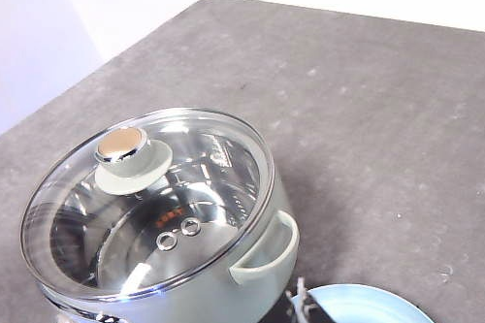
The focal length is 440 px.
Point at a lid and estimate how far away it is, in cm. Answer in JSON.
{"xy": [148, 202], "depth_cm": 51.0}
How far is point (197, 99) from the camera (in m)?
0.75
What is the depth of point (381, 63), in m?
0.72
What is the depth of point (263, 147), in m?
0.43
